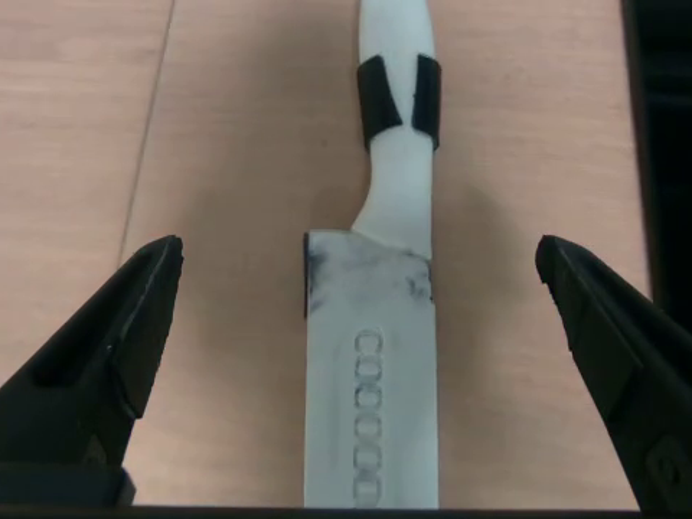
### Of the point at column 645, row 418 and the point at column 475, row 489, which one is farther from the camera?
The point at column 475, row 489

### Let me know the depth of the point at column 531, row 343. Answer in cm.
About 17.0 centimeters

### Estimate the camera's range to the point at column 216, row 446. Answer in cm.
About 15.8 centimeters

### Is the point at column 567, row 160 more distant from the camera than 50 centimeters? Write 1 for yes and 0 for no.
0

